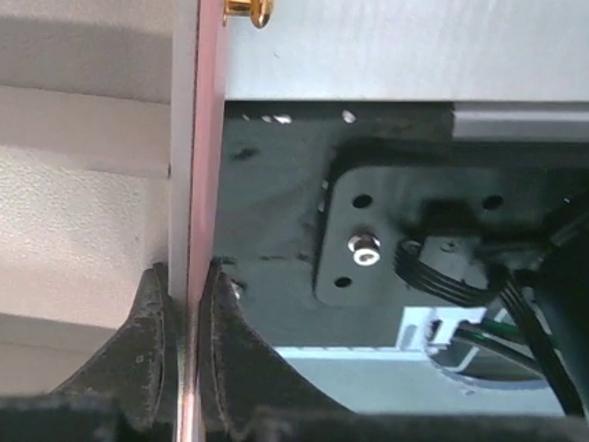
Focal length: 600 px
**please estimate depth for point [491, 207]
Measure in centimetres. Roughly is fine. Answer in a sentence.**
The camera is separated from point [491, 207] by 21 cm.

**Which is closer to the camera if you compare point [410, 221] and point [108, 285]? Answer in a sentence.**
Of point [410, 221] and point [108, 285], the lower depth value goes to point [108, 285].

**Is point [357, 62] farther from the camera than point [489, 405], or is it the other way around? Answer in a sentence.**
From the camera's viewpoint, the farther of point [357, 62] and point [489, 405] is point [489, 405].

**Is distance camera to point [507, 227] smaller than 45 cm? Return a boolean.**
true

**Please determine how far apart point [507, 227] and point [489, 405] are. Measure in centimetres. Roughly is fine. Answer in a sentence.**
Between point [507, 227] and point [489, 405], the distance is 13 cm.

